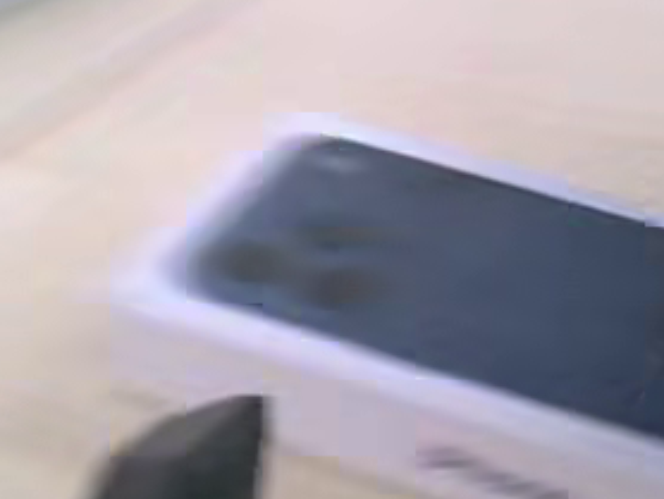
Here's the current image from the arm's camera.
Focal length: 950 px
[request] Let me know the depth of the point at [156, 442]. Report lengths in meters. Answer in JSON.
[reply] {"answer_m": 0.085}
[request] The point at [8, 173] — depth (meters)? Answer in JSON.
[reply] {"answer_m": 0.296}
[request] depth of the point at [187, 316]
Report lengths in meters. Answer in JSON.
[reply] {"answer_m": 0.200}
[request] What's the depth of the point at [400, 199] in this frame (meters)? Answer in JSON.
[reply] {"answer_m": 0.242}
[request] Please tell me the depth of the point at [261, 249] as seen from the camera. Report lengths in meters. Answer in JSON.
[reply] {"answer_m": 0.220}
